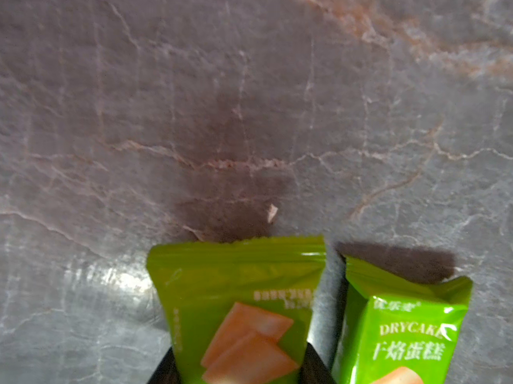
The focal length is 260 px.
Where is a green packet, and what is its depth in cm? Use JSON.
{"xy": [403, 317], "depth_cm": 9.5}
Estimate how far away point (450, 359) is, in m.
0.102
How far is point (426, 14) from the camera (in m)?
0.085
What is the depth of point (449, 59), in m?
0.089
